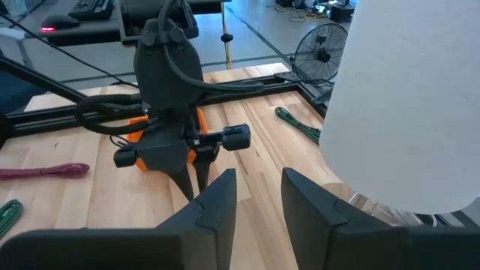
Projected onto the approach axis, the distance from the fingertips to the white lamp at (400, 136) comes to 0.077 meters.
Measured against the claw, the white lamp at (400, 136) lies right.
